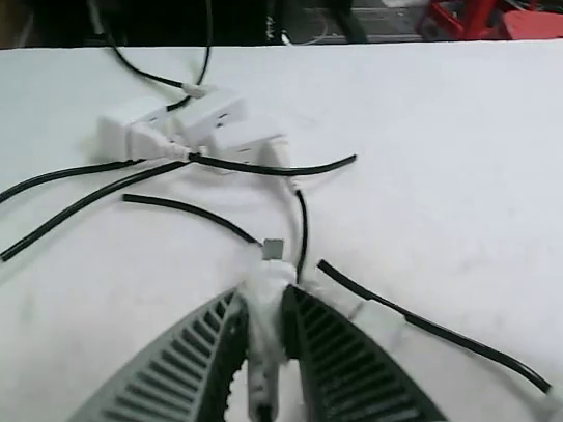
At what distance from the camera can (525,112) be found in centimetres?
34.6

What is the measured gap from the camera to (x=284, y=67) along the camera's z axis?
353mm

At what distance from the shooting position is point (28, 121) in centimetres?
31.2

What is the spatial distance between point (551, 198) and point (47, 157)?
12.56 inches

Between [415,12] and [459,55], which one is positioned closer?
[459,55]

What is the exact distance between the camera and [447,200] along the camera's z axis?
29.4 centimetres

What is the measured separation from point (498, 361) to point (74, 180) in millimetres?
255

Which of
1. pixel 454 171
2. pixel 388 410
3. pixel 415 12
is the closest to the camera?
pixel 388 410

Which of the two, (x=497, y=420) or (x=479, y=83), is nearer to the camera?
(x=497, y=420)

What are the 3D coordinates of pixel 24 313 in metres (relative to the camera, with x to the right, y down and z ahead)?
(-0.127, 0.051, 0.234)

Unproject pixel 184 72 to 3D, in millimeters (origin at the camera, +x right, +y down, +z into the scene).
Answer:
(-75, -106, 358)

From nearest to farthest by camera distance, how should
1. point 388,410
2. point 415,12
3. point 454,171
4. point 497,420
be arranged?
point 388,410, point 497,420, point 454,171, point 415,12

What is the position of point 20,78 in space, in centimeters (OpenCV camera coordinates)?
(-18.9, -9.6, 33.6)

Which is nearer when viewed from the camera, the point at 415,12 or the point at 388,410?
the point at 388,410

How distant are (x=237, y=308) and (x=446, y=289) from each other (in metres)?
0.171

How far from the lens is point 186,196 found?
0.285 meters

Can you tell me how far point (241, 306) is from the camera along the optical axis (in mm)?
126

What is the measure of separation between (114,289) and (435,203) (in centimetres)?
19.3

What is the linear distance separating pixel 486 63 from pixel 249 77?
7.43 inches

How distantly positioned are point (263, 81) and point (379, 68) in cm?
9.1

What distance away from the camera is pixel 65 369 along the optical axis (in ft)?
0.721

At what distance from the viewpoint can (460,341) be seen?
0.240 m

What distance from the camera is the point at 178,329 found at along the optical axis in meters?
0.111
